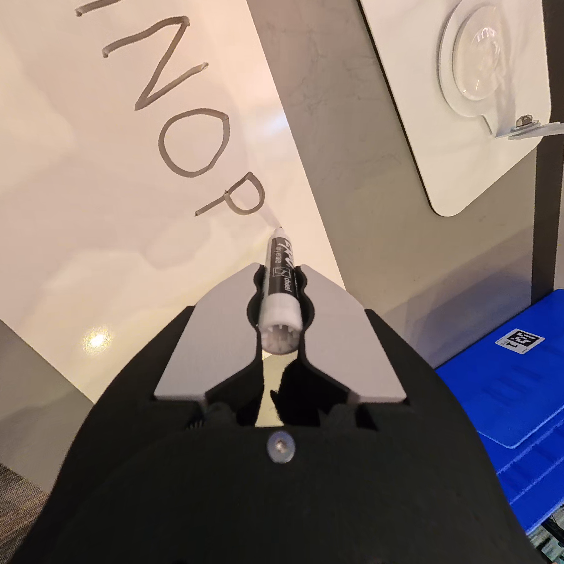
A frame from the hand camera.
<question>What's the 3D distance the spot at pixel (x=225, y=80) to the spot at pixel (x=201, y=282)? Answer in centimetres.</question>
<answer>My estimate is 13.8 centimetres.</answer>
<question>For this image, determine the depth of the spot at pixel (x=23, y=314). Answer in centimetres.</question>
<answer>15.4 centimetres or so.</answer>
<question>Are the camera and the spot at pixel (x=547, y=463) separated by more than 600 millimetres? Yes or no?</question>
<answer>no</answer>
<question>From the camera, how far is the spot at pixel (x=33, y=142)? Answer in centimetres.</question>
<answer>13.4 centimetres from the camera.</answer>
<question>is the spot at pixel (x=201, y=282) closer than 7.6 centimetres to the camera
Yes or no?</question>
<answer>no</answer>
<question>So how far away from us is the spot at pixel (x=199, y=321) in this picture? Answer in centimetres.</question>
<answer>I'd say 8.6 centimetres.</answer>
